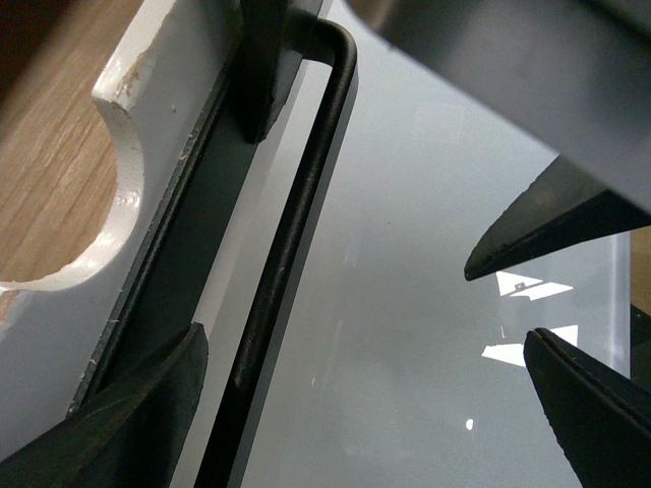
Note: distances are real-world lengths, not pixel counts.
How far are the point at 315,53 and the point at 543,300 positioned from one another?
208mm

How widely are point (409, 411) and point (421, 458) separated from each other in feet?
0.084

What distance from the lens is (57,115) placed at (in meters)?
0.178

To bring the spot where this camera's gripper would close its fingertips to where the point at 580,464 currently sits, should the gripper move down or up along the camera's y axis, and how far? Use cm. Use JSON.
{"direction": "down", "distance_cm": 2.2}

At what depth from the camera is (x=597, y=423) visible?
77 mm

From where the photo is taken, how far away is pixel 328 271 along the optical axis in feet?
0.919

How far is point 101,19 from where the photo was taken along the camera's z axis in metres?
0.201

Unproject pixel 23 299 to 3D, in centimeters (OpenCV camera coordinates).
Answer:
(-5.4, 0.9, 7.2)

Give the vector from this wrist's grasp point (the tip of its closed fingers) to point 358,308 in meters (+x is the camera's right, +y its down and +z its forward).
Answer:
(0.013, 0.017, 0.166)

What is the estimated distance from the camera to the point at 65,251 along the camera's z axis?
15.3cm

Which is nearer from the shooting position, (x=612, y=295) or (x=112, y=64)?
(x=112, y=64)

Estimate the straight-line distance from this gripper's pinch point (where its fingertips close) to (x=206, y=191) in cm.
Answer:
5.7

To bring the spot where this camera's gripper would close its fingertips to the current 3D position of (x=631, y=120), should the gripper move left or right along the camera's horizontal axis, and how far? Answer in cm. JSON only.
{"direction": "right", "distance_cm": 3.1}

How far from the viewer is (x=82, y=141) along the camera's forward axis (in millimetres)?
171

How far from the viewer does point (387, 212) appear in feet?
0.956

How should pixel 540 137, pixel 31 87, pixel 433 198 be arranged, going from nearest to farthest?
pixel 540 137 → pixel 31 87 → pixel 433 198

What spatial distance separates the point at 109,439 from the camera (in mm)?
63

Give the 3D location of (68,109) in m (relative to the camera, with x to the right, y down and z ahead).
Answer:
(-0.114, -0.063, 0.179)

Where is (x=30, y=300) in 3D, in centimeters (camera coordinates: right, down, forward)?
(-5.3, 0.9, 7.3)

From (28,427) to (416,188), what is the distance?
0.263m

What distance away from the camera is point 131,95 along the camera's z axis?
0.085m

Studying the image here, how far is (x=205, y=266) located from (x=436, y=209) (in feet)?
0.672

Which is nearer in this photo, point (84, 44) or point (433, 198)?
point (84, 44)

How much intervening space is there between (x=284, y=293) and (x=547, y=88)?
0.070m

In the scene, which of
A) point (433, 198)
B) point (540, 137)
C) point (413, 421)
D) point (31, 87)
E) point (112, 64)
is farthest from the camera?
point (433, 198)

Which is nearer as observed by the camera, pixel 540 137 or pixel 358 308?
pixel 540 137

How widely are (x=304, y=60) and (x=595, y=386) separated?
0.124 m
